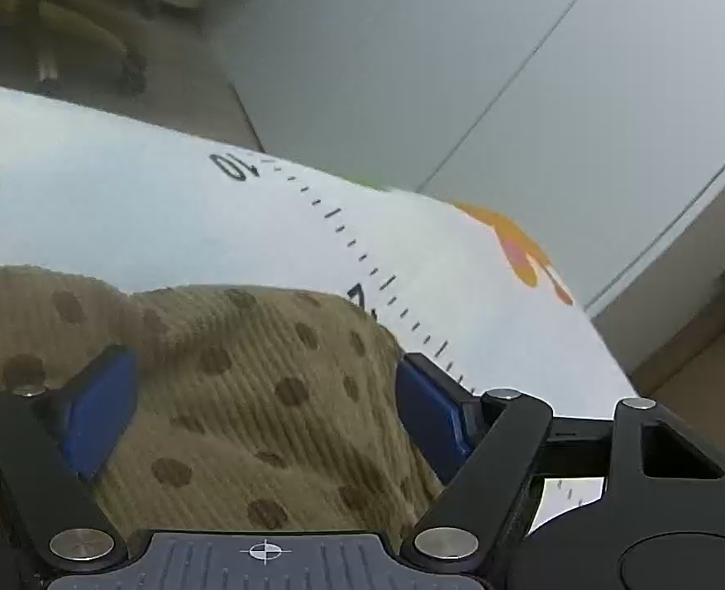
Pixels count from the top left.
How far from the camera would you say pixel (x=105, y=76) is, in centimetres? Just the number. 121.0
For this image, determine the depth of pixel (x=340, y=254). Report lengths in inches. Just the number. 13.1
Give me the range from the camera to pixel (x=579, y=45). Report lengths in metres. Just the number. 0.900
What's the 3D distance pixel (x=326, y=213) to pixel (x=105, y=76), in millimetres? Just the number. 1102
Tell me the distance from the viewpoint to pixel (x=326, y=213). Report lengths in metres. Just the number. 0.348
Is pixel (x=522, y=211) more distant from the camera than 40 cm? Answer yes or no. yes
